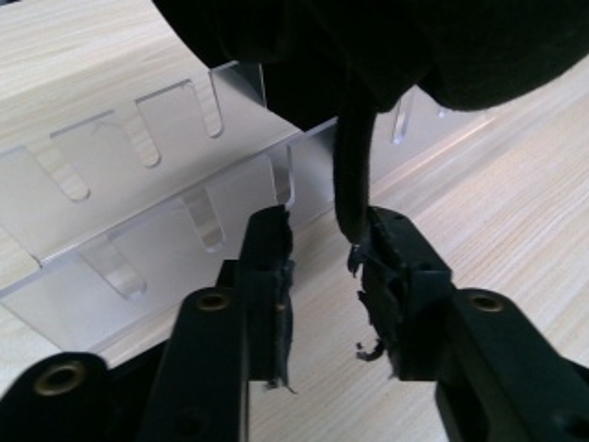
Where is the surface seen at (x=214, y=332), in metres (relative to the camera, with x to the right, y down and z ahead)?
(-0.013, 0.018, 0.065)

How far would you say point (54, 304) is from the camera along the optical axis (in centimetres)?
13.6

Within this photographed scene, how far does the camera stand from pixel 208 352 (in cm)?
6.1

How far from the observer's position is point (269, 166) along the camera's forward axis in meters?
0.163

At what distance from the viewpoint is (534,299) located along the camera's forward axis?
0.200 metres

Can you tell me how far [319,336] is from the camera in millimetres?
188

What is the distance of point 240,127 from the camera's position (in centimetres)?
22.7

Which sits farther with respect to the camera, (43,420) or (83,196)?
(83,196)

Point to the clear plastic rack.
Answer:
[142, 212]

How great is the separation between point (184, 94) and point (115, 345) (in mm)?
119

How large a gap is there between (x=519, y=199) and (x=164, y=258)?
20.5 cm

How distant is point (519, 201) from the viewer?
0.238 metres

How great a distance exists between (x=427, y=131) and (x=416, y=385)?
0.144 m

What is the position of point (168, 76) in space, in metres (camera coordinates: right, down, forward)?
(-0.098, -0.112, 0.307)

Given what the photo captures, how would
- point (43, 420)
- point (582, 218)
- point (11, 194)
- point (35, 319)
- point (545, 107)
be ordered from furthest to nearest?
point (545, 107) → point (582, 218) → point (11, 194) → point (35, 319) → point (43, 420)

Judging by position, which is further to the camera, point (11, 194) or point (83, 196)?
point (83, 196)

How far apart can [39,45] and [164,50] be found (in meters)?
0.107

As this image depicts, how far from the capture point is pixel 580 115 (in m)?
0.286
